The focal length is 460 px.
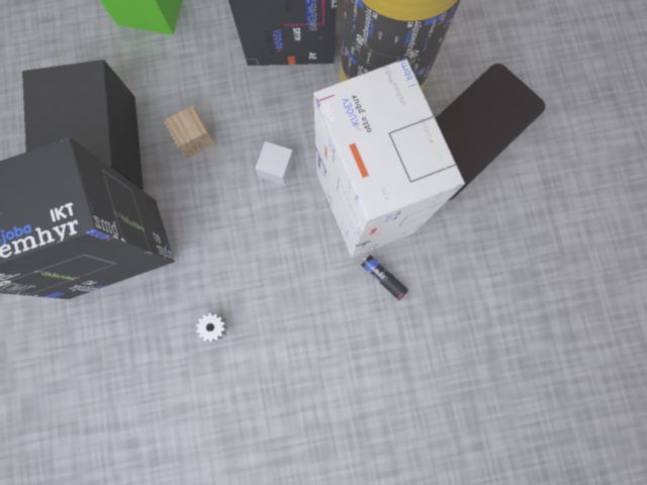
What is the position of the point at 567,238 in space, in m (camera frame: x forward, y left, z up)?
(0.453, -0.240, 0.003)

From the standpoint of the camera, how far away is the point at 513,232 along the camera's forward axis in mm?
454

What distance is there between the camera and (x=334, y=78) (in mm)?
482

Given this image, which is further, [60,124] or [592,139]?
[592,139]

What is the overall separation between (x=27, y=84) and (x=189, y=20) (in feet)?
0.58

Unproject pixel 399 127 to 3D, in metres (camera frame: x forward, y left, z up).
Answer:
(0.295, -0.049, 0.073)

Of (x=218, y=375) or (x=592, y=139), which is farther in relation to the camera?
(x=592, y=139)

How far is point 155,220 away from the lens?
431 mm

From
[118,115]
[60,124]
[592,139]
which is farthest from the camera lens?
[592,139]

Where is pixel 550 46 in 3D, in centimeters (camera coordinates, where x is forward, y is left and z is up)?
(48.9, -24.1, 20.7)

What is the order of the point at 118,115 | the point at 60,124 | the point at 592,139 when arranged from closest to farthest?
the point at 60,124 < the point at 118,115 < the point at 592,139

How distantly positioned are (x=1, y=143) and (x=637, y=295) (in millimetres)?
649

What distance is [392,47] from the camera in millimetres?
355

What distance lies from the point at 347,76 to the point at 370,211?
0.671 ft

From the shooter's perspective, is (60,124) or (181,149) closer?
(60,124)

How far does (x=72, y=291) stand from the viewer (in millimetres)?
417

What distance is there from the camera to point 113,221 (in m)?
0.33

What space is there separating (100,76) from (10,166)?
0.473 ft

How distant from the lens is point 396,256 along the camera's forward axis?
45.0cm

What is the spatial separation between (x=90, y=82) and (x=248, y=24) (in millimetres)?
148

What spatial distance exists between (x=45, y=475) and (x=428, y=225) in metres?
0.42

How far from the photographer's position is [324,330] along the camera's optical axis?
43.8cm

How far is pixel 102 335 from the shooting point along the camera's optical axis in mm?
437
